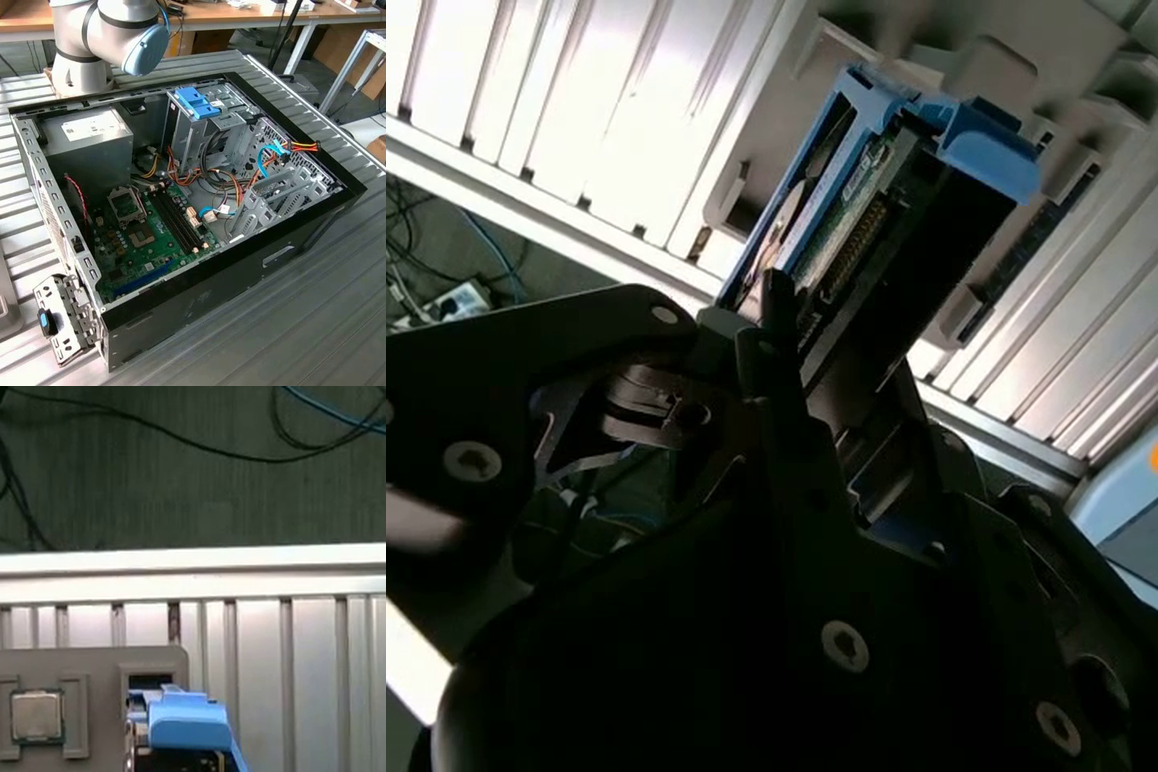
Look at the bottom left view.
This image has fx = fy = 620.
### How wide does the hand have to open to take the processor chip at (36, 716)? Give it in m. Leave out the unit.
0.034

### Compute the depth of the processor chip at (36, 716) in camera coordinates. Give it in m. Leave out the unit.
0.420

